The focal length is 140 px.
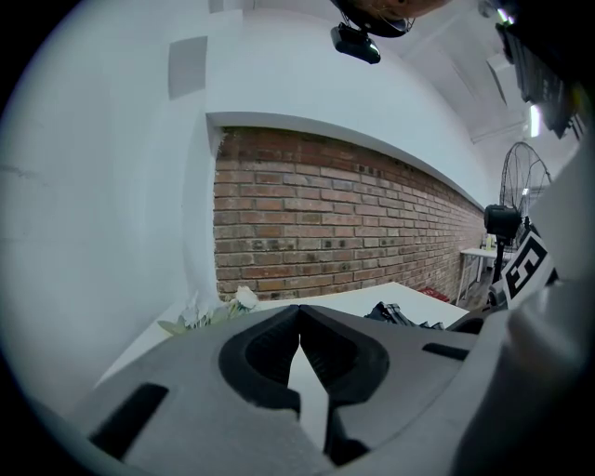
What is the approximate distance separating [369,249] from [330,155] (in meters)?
0.551

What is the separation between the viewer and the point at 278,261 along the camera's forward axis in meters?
0.611

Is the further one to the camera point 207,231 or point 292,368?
point 207,231

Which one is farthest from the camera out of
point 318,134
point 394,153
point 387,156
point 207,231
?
point 387,156

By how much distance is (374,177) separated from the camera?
73.5cm

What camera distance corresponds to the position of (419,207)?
0.864 metres

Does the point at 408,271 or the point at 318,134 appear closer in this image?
the point at 318,134

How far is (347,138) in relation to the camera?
595 millimetres

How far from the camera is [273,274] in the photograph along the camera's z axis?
23.89 inches

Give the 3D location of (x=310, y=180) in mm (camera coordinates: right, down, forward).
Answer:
(57, -271, 637)

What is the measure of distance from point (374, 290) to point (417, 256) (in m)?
0.744

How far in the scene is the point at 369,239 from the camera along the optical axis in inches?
28.93

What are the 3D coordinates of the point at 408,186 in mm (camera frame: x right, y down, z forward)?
(786, -369, 824)

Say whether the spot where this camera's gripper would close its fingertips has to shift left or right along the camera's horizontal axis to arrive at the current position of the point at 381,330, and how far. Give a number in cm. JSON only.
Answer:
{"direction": "right", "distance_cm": 3.5}

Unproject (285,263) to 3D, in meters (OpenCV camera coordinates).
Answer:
(-0.058, 0.116, 0.619)

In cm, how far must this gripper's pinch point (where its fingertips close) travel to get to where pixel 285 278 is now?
53.3

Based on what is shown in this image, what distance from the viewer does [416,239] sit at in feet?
2.822

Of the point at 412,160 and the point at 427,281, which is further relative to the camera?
the point at 427,281

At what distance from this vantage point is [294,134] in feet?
1.984

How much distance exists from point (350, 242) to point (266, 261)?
1.422 ft

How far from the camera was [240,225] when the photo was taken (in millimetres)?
565

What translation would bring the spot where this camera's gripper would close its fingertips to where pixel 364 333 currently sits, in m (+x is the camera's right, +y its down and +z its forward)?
(0.025, -0.006, -0.052)

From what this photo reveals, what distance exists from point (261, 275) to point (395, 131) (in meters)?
1.051

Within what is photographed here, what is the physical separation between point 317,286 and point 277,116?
0.773 m

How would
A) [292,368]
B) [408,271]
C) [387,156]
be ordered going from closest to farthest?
[292,368] < [387,156] < [408,271]

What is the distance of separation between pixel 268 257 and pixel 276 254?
40 millimetres

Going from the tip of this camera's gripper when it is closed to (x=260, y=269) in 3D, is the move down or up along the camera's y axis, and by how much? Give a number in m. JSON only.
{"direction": "down", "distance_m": 0.084}
